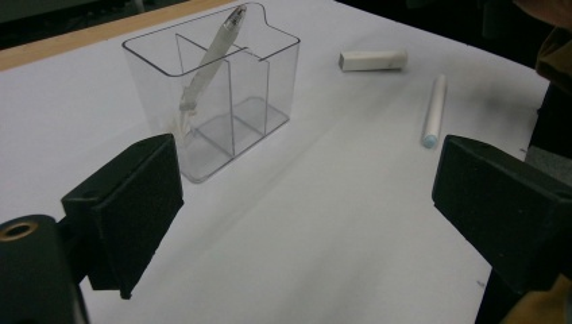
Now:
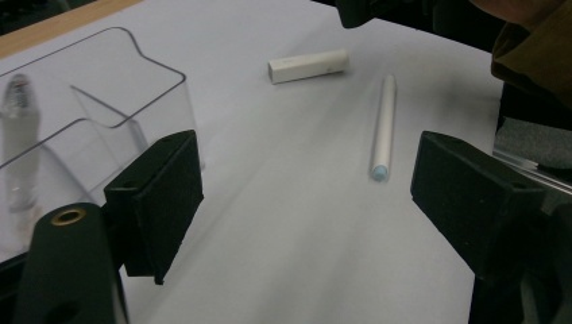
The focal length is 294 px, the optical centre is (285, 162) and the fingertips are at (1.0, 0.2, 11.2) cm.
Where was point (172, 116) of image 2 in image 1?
[285, 68]
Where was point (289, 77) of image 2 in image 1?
[356, 67]
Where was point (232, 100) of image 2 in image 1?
[309, 79]
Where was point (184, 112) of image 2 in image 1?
[292, 67]
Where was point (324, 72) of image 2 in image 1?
[385, 67]
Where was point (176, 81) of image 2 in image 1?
[292, 42]
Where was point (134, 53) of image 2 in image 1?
[262, 21]
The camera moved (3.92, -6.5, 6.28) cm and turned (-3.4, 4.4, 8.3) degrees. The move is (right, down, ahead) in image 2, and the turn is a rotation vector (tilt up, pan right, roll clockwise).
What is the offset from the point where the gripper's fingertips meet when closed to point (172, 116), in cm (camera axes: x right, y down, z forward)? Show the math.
In image 1: (285, 68)
Lens distortion: small
Without the rotation = (285, 68) rotated by (3.4, -4.4, -8.3) degrees = (247, 51)
Disparity in x = 247 - 172 = 75 px
Pixels from centre = 247 - 285 = -38 px
Depth = (focal length * move right - pixels from centre * move ahead) / disparity = (294 * 3.92 - (-38) * 6.28) / 75 = (1152.48 - (-238.64)) / 75 = 1391.12 / 75 = 18.5 cm
Right of the camera = (x - centre x) * depth / focal length = (172 - 285) * 18.5 / 294 = -7.1 cm
Down from the camera = (y - centre y) * depth / focal length = (116 - 162) * 18.5 / 294 = -2.9 cm
Offset = (right, down, depth) - fingertips = (-7.1, -2.9, 18.5) - (1.0, 0.2, 11.2) = (-8.1, -3.1, 7.3) cm
Is that point where the fingertips would close? no
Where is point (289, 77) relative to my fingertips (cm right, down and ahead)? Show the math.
In image 1: (356, 67)
Lens distortion: small
Without the rotation = (356, 67) rotated by (3.4, -4.4, -8.3) degrees = (318, 41)
Disparity in y = 41 - 77 = -36 px
Pixels from centre = 41 - 162 = -121 px
Depth = (focal length * move down - pixels from centre * move ahead) / disparity = (294 * (-6.5) - (-121) * 6.28) / (-36) = (-1911 - (-759.88)) / (-36) = -1151.12 / (-36) = 32.0 cm
Right of the camera = (x - centre x) * depth / focal length = (289 - 285) * 32.0 / 294 = 0.4 cm
Down from the camera = (y - centre y) * depth / focal length = (77 - 162) * 32.0 / 294 = -9.3 cm
Offset = (right, down, depth) - fingertips = (0.4, -9.3, 32.0) - (1.0, 0.2, 11.2) = (-0.6, -9.5, 20.8) cm
Is that point where the fingertips would close? no
